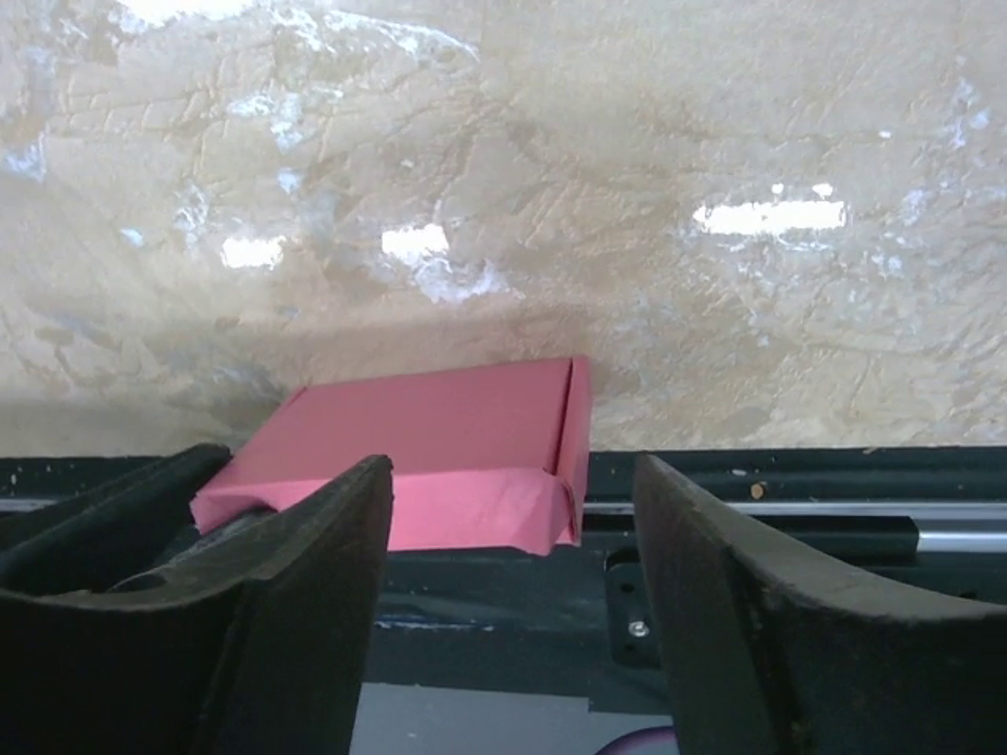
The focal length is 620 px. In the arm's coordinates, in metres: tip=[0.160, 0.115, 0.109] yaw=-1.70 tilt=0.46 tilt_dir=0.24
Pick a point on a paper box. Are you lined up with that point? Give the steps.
Paper box: at (483, 444)
Where the gripper would land: (557, 321)
Gap right in the image ≈ -0.016 m
Gap up in the image ≈ -0.020 m
Image right, in the arm's axes = (cos(yaw), sin(yaw)) = (cos(-1.70), sin(-1.70)) = (-0.129, -0.992)
Image up, in the arm's axes = (-sin(yaw), cos(yaw)) = (0.992, -0.129)
Move = gap right × image right + gap up × image up = -0.016 × (-0.129, -0.992) + (-0.020) × (0.992, -0.129) = (-0.018, 0.018) m
Target = tip + move = (0.160, 0.115) + (-0.018, 0.018) = (0.142, 0.133) m
Distance to move = √((-0.018)² + 0.018²) = 0.025 m
Lined up (within 0.02 m)? 0.025 ≥ 0.02, so no
